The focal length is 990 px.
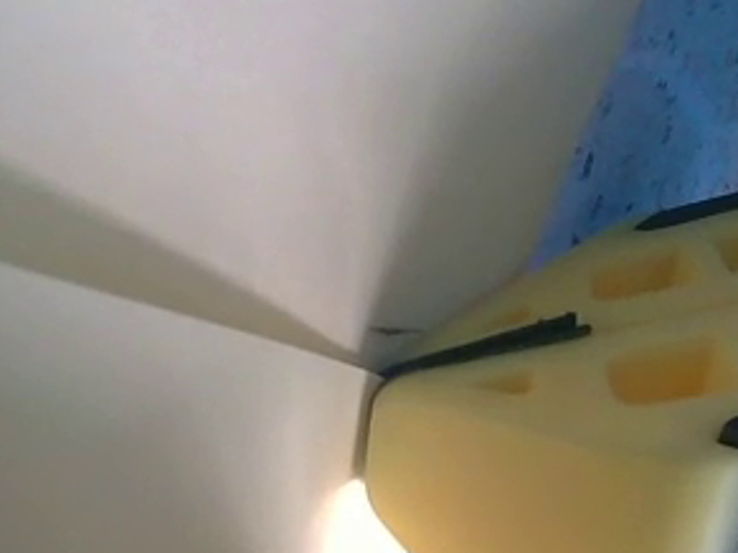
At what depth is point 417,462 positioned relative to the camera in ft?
0.31

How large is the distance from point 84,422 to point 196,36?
0.096 ft

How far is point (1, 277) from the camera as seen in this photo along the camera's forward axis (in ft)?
0.21

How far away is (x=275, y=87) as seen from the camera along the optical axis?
8.0 cm

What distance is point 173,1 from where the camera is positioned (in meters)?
0.07

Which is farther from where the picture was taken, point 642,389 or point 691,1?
point 691,1

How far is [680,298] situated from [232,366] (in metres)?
0.04

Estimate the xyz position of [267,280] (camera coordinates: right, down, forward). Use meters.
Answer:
(-0.009, 0.000, 0.085)

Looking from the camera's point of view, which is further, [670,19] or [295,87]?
[670,19]

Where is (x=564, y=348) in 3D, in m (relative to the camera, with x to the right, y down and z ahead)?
(0.018, 0.007, 0.094)

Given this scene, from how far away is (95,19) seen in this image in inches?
2.60

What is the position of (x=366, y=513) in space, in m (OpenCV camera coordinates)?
(0.000, 0.026, 0.107)

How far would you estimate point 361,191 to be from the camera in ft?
0.30

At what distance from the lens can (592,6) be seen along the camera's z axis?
11.2cm

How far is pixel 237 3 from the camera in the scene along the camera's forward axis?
0.07 m

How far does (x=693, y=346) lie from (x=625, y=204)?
0.05 m

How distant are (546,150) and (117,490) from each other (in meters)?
0.06

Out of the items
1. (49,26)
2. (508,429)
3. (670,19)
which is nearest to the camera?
(49,26)

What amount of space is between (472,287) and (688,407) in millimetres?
36

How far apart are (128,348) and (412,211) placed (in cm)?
3.5

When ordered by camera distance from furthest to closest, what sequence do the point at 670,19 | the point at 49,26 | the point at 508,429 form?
the point at 670,19
the point at 508,429
the point at 49,26

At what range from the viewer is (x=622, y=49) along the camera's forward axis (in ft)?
0.39

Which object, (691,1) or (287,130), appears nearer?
(287,130)
